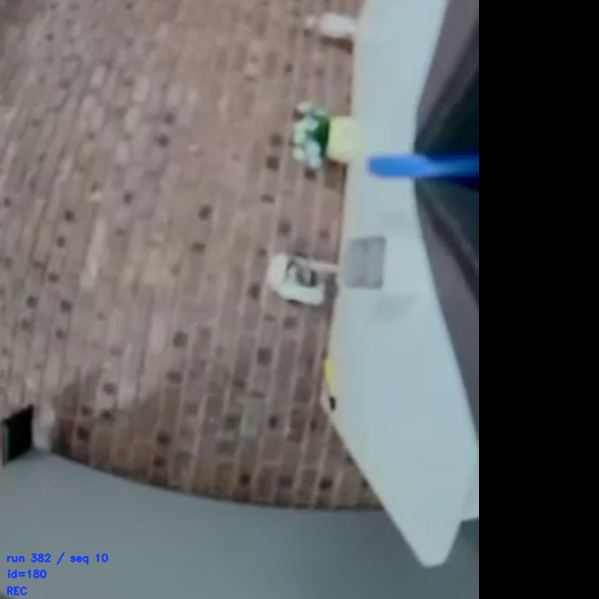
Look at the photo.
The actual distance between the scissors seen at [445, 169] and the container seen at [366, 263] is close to 42.7 cm.
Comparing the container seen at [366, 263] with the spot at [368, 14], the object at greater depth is the spot at [368, 14].
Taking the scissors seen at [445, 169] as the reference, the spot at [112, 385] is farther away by 85.0 cm.
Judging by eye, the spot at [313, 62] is 87.1 cm from the camera.
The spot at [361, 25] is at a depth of 73.7 cm.
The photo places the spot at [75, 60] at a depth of 88.4 cm.
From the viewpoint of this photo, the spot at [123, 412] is 94.6 cm away.
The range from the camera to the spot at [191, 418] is 94.3 cm.
